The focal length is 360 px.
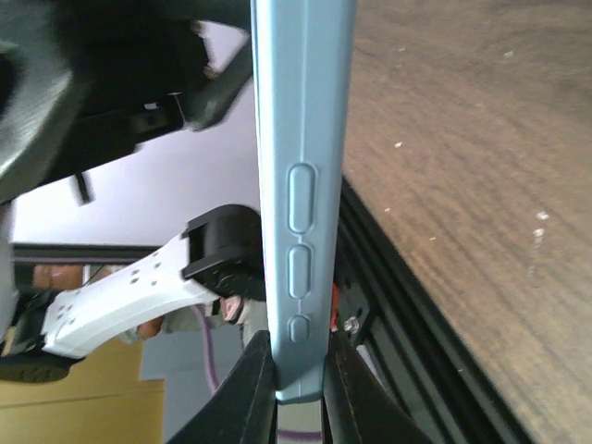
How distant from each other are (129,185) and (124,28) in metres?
0.504

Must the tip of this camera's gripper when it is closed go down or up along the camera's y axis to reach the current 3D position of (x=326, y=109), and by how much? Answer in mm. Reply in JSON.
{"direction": "up", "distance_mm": 50}

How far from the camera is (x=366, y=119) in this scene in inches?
13.77

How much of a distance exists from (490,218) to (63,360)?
17.44 inches

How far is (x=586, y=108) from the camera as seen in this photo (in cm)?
15.9

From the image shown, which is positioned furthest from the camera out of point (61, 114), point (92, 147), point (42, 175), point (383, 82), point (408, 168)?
point (383, 82)

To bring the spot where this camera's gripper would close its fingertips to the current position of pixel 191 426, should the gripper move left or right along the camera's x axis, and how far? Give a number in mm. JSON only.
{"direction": "left", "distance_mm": 16}

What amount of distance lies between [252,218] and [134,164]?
33.8 centimetres

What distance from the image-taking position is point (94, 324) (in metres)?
0.363

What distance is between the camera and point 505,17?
20.1 centimetres

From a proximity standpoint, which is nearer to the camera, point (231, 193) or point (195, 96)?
point (195, 96)

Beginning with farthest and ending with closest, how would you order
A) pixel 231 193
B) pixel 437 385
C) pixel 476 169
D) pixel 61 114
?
pixel 231 193, pixel 437 385, pixel 476 169, pixel 61 114

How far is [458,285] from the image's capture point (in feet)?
0.753

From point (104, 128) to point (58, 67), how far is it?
0.081 metres

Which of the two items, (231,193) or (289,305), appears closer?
(289,305)

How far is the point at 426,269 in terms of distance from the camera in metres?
0.258

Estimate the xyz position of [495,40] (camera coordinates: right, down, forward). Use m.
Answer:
(0.117, -0.106, 0.208)

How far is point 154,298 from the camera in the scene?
1.136 ft

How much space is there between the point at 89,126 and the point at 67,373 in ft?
1.254

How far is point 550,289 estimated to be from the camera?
0.564 feet

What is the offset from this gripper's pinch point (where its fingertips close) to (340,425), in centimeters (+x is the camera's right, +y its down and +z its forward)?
(0.6, -0.1, -3.6)

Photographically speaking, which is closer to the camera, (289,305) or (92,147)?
(289,305)

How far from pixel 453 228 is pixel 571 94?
0.097 meters

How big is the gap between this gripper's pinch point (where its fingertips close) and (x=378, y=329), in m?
0.237

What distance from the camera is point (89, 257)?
2.166ft

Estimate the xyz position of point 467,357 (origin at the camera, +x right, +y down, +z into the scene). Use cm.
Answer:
(10.8, 8.4, 22.3)

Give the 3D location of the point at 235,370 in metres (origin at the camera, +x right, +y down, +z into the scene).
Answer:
(-0.011, 0.029, 0.069)
